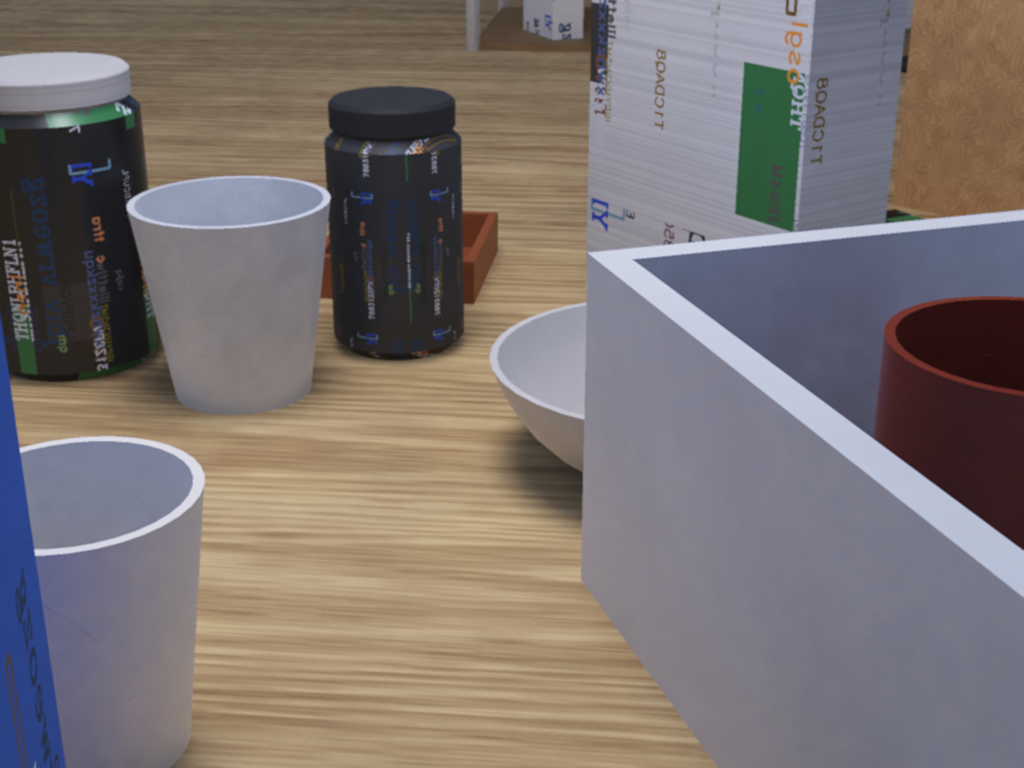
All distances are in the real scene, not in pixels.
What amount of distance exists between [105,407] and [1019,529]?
16.47 inches

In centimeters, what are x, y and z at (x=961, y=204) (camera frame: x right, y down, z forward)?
(29.3, -11.7, 92.9)

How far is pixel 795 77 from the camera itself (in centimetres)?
63.0

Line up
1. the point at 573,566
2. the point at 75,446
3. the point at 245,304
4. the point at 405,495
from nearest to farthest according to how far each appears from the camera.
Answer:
1. the point at 75,446
2. the point at 573,566
3. the point at 405,495
4. the point at 245,304

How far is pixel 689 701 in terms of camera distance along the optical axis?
0.42 metres

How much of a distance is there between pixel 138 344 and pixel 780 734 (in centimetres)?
41.7

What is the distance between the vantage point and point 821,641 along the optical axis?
0.34 metres

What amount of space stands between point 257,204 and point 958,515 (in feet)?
1.48

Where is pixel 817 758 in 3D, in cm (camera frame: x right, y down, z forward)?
(7.4, 9.1, 34.6)

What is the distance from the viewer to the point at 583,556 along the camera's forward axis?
0.50m

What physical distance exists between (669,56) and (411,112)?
135 millimetres

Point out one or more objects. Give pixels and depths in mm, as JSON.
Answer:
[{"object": "jar", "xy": [395, 221], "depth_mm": 666}]

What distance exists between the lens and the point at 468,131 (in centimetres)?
117.7

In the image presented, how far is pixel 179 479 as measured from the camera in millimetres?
406

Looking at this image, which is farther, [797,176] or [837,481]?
[797,176]

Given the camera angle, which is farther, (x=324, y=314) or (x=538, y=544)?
(x=324, y=314)

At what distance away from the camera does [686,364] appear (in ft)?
1.29

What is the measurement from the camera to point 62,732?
382mm
